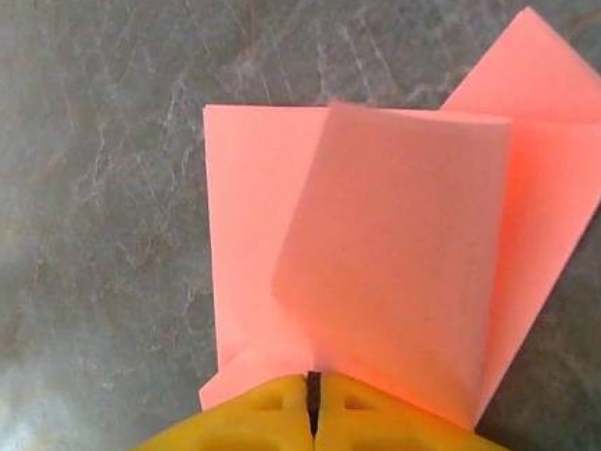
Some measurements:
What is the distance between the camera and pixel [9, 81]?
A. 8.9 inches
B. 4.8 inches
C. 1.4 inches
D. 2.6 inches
A.
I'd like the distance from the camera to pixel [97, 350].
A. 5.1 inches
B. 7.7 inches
B.
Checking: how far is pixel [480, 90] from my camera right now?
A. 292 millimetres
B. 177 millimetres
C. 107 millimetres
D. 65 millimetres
D.
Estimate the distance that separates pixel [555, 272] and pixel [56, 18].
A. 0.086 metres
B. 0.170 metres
B.
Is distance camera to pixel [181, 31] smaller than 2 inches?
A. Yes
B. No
B.
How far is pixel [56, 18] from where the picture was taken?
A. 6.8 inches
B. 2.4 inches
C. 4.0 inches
A.
